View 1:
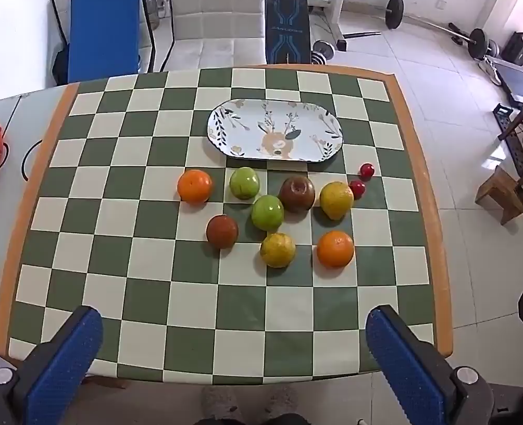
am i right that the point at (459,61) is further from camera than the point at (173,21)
yes
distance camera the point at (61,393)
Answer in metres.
0.073
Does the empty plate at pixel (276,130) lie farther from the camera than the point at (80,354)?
yes
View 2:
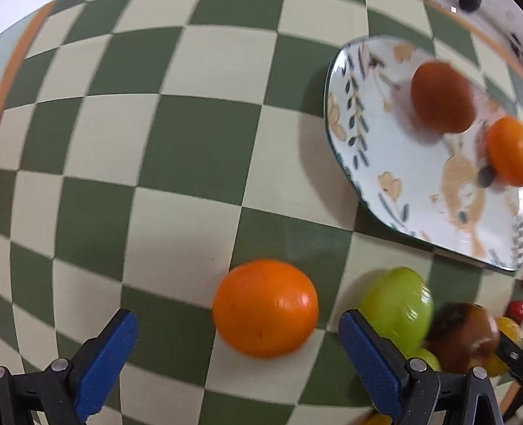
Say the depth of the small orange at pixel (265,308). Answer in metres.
0.124
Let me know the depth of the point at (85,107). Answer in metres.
0.172
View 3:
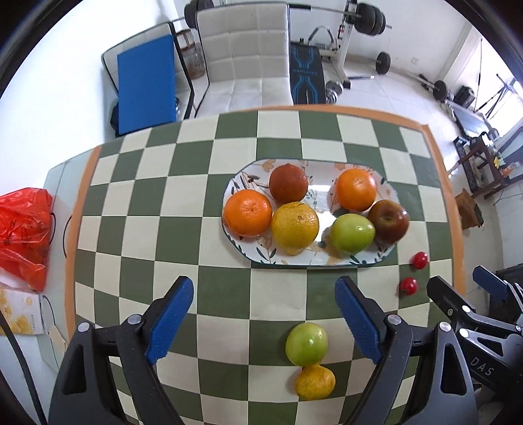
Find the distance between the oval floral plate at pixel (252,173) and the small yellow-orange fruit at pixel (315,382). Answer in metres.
0.313
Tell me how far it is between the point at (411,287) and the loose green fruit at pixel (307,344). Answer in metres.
0.188
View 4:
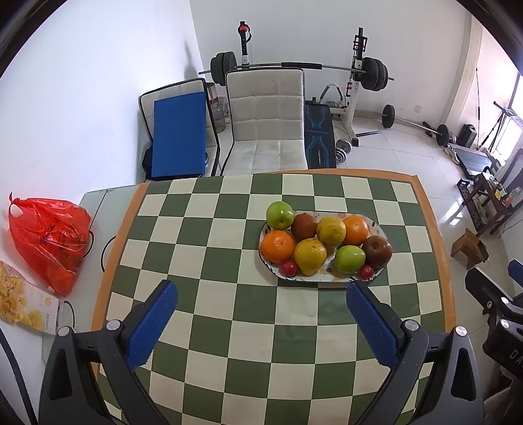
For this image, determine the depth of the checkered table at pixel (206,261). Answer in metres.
0.423
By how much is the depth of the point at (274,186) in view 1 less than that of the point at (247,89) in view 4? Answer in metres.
0.320
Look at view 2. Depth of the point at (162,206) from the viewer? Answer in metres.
0.171
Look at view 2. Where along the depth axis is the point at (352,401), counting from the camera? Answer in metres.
0.169
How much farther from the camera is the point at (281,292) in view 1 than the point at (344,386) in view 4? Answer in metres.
0.270
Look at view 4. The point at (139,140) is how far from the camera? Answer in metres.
0.978
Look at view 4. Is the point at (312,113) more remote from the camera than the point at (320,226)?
yes
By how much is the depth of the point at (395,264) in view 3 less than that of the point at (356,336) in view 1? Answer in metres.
0.226
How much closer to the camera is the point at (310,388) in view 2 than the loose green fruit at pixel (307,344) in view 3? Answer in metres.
0.039
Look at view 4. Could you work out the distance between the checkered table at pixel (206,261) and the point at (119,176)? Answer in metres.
0.783
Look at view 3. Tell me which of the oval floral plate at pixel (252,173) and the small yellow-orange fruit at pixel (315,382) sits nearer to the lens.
small yellow-orange fruit
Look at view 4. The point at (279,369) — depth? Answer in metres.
0.289
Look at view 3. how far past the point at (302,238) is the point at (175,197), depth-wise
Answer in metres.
0.083
